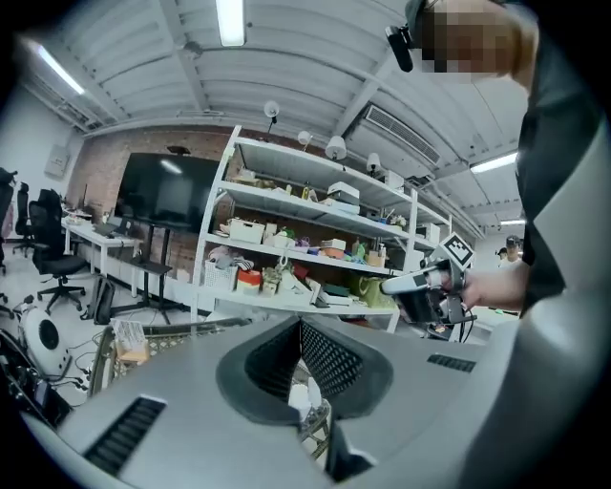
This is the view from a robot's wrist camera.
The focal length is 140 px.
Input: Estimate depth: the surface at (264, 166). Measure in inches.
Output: 56.9
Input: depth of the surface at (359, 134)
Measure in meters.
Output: 1.488
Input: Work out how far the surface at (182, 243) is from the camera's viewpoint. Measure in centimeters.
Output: 148.5
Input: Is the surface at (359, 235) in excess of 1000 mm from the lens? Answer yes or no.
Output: Yes
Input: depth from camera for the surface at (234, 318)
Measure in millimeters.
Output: 646
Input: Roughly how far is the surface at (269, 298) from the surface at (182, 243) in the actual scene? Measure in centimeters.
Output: 135.1
